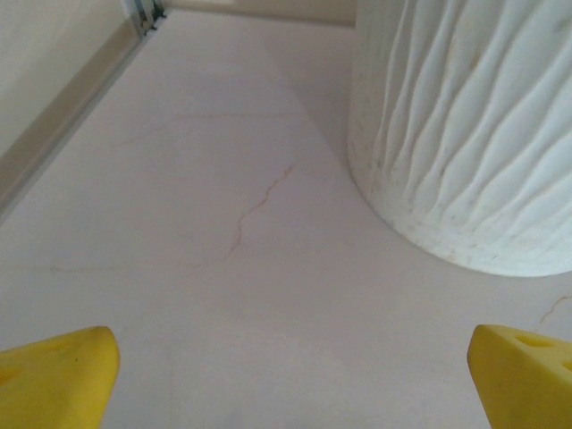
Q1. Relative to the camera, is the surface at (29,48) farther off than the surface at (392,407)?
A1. Yes.

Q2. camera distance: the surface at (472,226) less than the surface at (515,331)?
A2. No.

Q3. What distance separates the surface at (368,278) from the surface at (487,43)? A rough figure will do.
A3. 155 mm.

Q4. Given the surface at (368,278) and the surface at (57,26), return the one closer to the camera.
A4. The surface at (368,278).

